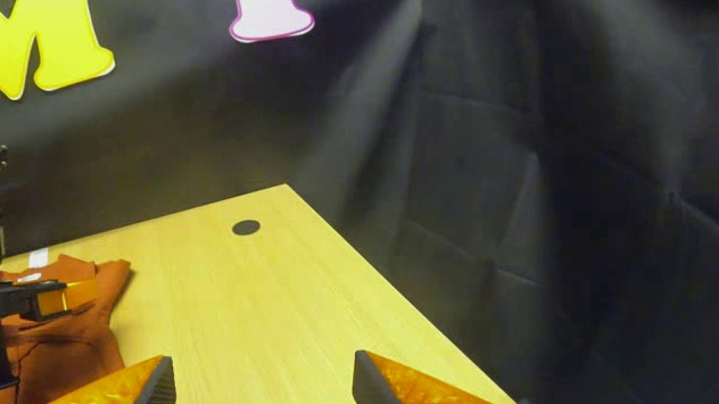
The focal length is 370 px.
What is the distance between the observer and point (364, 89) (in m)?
0.817

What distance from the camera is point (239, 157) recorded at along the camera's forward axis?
0.751 meters

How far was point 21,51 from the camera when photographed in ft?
1.224

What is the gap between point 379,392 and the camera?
115mm

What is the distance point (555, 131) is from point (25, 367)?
38.82 inches

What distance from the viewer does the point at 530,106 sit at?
0.642 meters

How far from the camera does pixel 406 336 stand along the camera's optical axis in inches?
17.00

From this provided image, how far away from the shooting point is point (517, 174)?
2.369ft

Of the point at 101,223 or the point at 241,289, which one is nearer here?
the point at 241,289

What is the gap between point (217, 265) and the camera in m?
0.571

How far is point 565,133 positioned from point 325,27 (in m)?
0.537

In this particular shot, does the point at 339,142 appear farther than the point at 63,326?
Yes

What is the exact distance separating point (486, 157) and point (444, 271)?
358 millimetres

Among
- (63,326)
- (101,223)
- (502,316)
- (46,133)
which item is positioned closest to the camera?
(63,326)

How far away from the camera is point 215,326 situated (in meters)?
0.444

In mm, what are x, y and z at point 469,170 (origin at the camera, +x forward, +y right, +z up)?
(817, 258, 82)

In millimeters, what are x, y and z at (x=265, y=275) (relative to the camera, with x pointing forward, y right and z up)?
(549, -145, -133)

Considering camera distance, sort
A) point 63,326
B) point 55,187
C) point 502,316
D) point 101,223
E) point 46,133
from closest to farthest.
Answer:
point 63,326 < point 46,133 < point 55,187 < point 101,223 < point 502,316

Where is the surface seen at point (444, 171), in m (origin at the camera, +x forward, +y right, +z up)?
(0.873, 0.210, 0.084)

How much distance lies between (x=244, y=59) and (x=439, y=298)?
827mm

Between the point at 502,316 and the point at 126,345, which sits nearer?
the point at 126,345

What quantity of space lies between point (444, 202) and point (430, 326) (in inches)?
19.73

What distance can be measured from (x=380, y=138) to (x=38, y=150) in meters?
0.764
